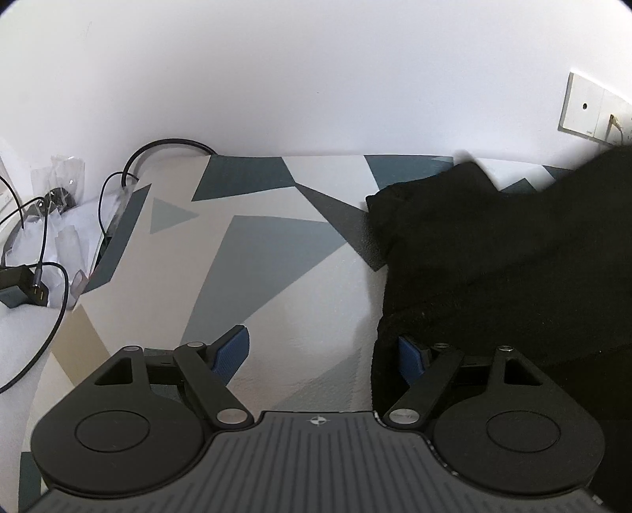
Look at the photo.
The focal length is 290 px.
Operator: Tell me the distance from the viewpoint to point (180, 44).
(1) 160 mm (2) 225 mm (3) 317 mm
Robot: 2
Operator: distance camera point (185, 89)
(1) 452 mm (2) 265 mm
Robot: 2
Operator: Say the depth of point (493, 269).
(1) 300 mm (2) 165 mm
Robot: 2
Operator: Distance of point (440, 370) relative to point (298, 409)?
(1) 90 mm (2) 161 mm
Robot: 1
